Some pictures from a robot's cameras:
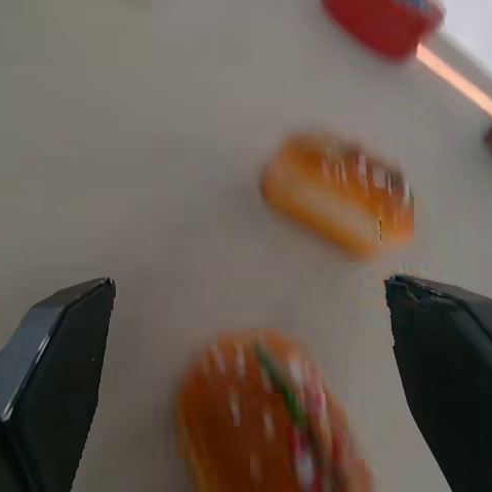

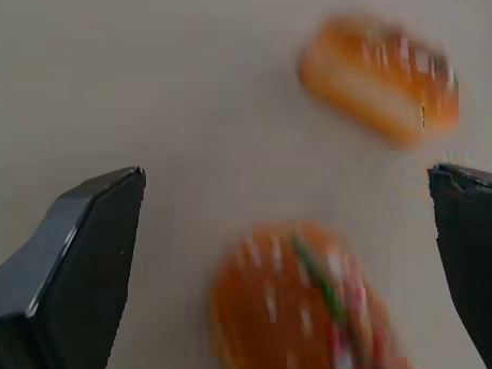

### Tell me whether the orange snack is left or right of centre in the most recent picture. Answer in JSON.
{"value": "right"}

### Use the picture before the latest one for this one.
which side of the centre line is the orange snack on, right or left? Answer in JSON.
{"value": "right"}

